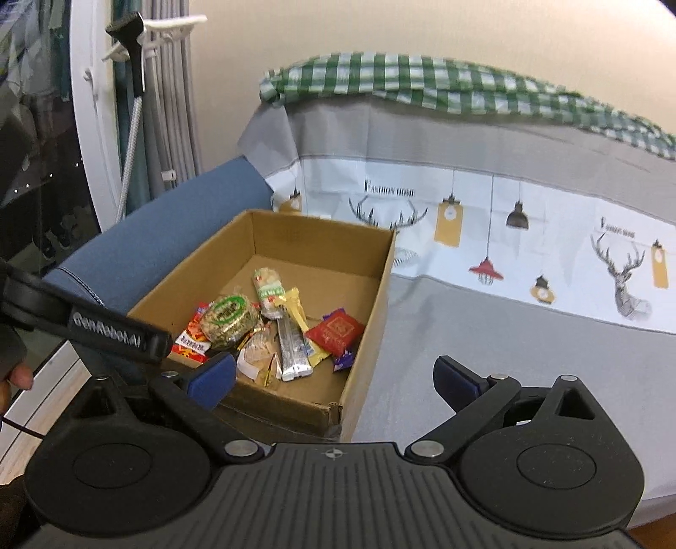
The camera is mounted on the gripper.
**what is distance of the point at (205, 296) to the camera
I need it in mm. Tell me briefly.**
The camera is 484mm from the point at (205, 296).

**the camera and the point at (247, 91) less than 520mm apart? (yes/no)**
no

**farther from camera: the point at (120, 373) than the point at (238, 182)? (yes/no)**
no

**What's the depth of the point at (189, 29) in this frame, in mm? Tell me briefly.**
Looks like 556mm.

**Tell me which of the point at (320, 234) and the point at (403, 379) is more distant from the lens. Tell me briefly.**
The point at (320, 234) is more distant.

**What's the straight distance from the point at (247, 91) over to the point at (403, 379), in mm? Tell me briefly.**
Straight line: 992mm.

